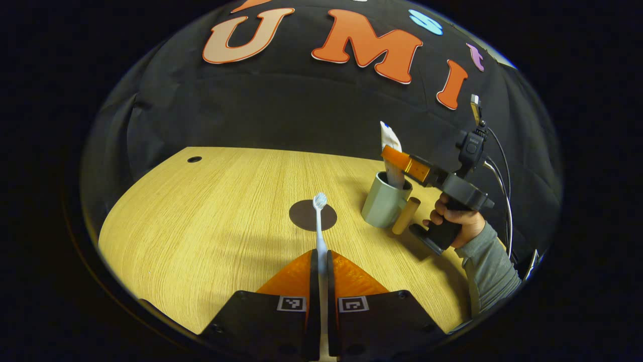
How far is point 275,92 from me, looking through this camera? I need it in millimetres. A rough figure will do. about 457 millimetres
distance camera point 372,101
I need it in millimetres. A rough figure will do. about 527 millimetres
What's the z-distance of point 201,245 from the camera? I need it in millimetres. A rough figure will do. about 223 millimetres
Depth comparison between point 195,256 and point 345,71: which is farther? point 345,71
